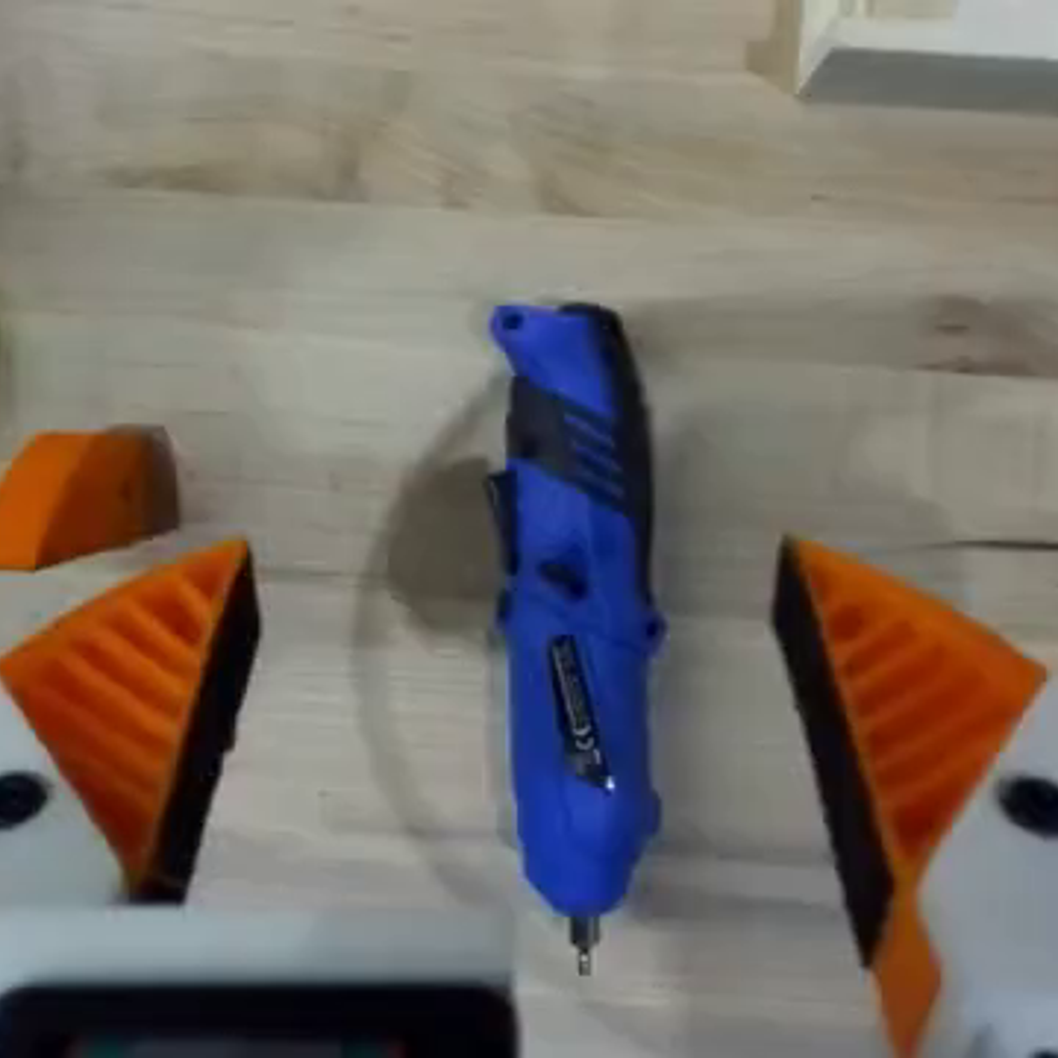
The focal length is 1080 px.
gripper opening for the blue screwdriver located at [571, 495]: 0.05 m
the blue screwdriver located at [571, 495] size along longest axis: 0.20 m
